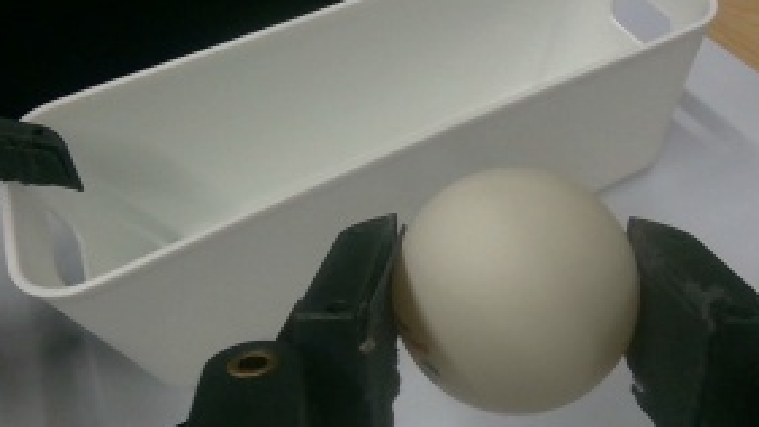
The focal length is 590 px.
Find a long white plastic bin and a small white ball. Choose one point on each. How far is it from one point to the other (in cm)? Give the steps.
Long white plastic bin: pixel (511, 60), depth: about 33.0 cm
Small white ball: pixel (514, 290), depth: about 7.1 cm
Gap across the image: about 10.7 cm
Depth gap = 33.0 - 7.1 = 25.9 cm
Distance = sqrt(gap across the image^2 + depth gap^2) = sqrt(10.7^2 + 25.9^2) = 28.0 cm
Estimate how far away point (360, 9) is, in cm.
26.2
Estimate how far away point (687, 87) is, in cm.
35.0
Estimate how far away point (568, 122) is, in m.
0.24
